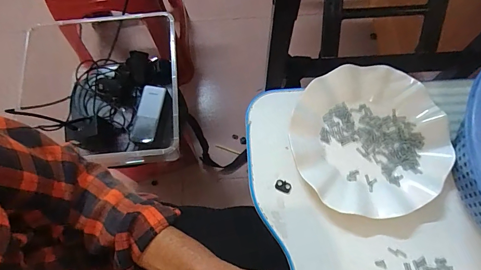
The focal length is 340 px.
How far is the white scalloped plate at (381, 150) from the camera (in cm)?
40.0
